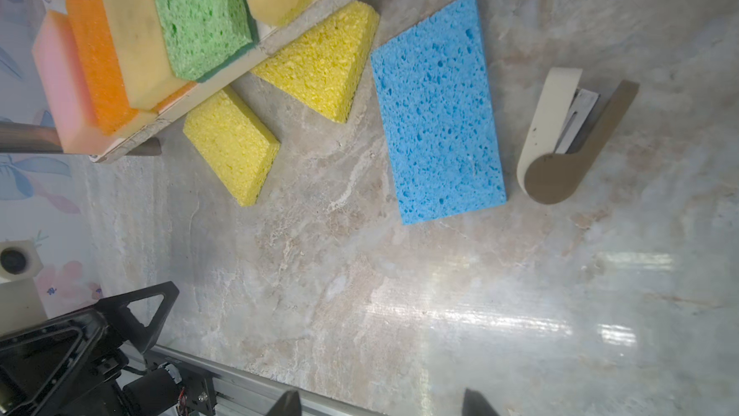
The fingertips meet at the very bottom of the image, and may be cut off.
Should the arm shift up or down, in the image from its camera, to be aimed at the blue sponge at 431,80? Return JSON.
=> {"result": "up"}
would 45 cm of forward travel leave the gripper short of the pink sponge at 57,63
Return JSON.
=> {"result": false}
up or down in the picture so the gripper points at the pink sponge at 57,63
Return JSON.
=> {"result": "up"}
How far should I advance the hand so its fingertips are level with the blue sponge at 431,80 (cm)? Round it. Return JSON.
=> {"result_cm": 15}
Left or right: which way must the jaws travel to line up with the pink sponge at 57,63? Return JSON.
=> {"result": "left"}
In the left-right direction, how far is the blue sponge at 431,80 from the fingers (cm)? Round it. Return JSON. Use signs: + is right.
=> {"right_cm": 3}
